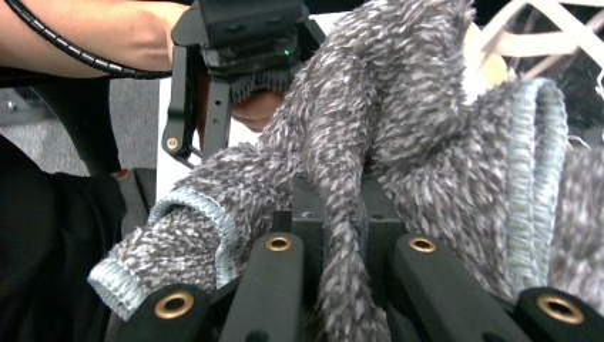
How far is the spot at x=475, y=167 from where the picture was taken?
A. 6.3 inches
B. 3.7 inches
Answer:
B
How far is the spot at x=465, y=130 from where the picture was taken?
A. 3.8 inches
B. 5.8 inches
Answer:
A
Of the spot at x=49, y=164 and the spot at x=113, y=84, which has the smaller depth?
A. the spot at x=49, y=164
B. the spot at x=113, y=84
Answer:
A
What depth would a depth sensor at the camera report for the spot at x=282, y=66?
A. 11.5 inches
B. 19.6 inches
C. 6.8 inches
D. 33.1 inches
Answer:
C
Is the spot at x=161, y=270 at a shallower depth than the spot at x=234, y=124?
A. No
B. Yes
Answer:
B
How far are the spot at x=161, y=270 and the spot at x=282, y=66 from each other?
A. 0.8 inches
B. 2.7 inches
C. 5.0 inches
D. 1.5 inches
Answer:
C
